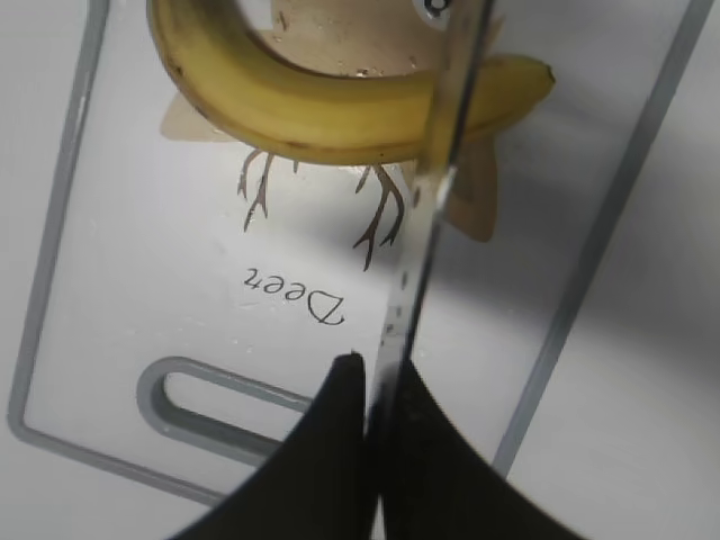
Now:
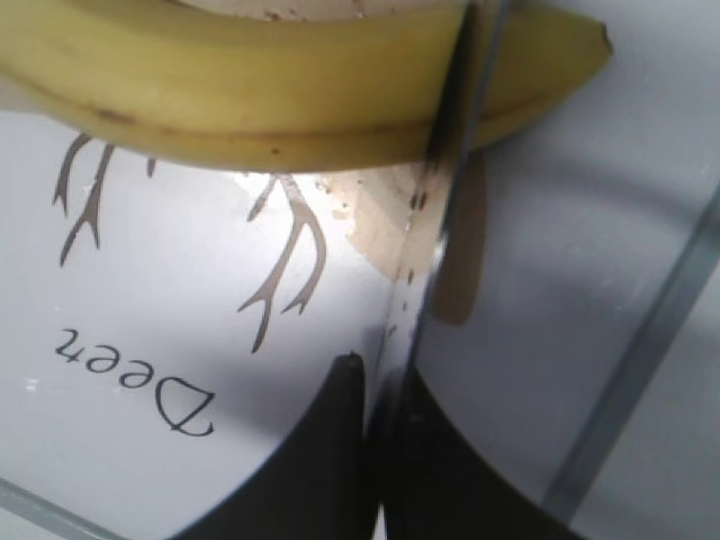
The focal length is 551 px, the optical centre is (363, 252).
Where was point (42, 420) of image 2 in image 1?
[239, 325]
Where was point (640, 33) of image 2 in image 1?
[579, 58]
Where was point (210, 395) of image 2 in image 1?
[341, 299]
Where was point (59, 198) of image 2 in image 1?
[241, 190]
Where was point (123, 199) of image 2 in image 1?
[280, 187]
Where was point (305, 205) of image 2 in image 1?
[389, 180]
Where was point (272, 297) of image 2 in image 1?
[373, 237]
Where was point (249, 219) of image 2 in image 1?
[356, 192]
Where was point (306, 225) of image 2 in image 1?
[390, 192]
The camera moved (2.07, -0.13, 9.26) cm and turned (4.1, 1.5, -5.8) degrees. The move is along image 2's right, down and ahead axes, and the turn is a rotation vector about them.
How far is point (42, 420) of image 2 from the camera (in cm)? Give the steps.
In image 1: (239, 325)
Lens distortion: small
Corrected for the turn = (239, 325) rotated by (-4.1, -1.5, 5.8) degrees = (213, 352)
Shift in x = 213 − 42 = 171 px
Pixels from centre = 213 − 363 = -150 px
Depth = (focal length × move right − pixels from centre × move ahead) ÷ shift = (551 × 2.07 − (-150) × 9.26) ÷ 171 = (1140.57 − (-1389)) ÷ 171 = 2529.57 ÷ 171 = 14.8 cm
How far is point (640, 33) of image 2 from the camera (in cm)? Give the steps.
In image 1: (579, 58)
Lens distortion: small
Corrected for the turn = (579, 58) rotated by (-4.1, -1.5, 5.8) degrees = (574, 124)
Shift in y = 124 − 33 = 91 px
Pixels from centre = 124 − 252 = -128 px
Depth = (focal length × move down − pixels from centre × move ahead) ÷ shift = (551 × (-0.13) − (-128) × 9.26) ÷ 91 = (-71.63 − (-1185.28)) ÷ 91 = 1113.65 ÷ 91 = 12.2 cm
